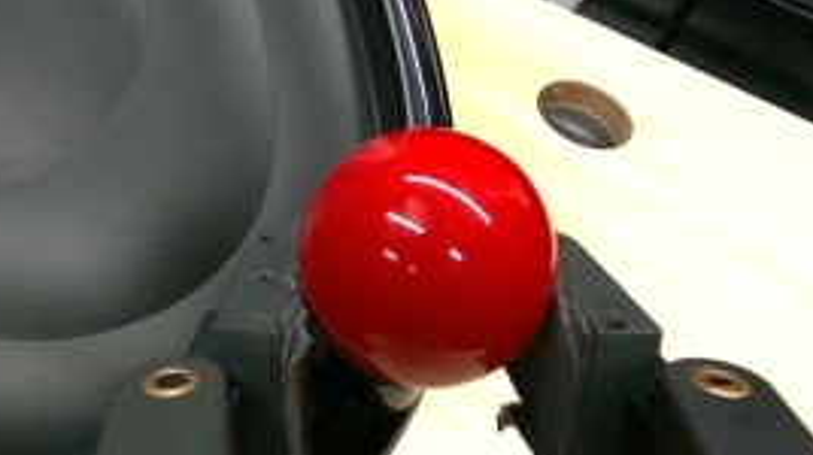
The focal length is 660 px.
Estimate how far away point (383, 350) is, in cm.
8.2
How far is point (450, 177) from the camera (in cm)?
8.3
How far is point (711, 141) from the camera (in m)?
0.334
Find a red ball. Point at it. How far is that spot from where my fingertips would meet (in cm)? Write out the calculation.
Where the fingertips would meet: at (403, 273), depth ≈ 11.2 cm
Red ball: at (426, 232), depth ≈ 8.0 cm
Forward = object depth - fingertip depth = 8.0 - 11.2 = -3.2 cm
Right of the fingertips ≈ 0.0 cm
Down from the fingertips ≈ -0.7 cm
Total distance = √(forward² + right² + down²) = √((-3.2)² + 0.0² + (-0.7)²) = 3.3 cm
